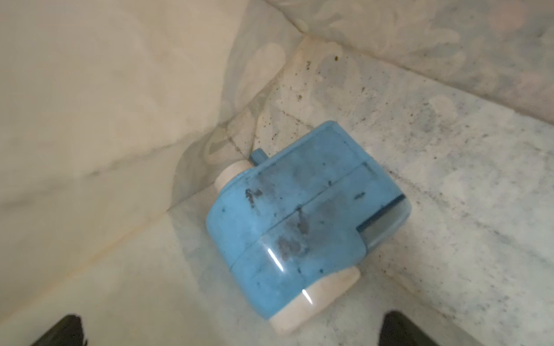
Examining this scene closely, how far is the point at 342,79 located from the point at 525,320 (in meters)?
0.149

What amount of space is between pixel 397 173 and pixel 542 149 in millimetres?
60

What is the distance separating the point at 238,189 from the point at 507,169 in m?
0.133

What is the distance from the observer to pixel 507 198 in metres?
0.170

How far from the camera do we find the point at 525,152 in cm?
16.5

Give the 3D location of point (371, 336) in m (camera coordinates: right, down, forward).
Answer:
(0.048, 0.082, 0.173)

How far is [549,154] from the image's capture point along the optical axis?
0.162 meters

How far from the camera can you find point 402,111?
0.611ft

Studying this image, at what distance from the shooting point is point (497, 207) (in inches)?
6.76

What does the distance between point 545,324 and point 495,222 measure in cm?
4.8

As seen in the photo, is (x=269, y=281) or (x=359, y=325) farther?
(x=359, y=325)

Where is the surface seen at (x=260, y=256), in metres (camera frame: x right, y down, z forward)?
(-0.009, 0.035, 0.135)

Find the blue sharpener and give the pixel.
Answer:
[300, 227]

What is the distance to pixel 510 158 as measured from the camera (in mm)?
168

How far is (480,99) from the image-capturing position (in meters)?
0.171

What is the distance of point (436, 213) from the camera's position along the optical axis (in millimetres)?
183

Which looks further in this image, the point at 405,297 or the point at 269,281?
the point at 405,297
